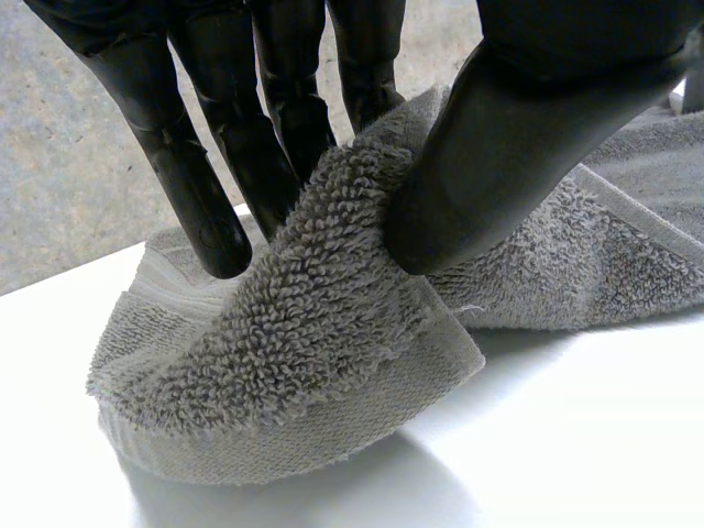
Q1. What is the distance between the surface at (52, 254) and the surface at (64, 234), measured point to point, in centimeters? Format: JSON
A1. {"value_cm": 3.0}

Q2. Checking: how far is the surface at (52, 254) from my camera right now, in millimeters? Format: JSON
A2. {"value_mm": 553}

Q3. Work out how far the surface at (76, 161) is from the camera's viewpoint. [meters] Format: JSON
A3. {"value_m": 0.548}

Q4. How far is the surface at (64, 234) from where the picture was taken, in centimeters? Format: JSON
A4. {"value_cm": 55.5}

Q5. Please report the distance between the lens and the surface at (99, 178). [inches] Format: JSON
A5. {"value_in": 22.2}

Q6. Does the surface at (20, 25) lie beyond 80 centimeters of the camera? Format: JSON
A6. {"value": false}

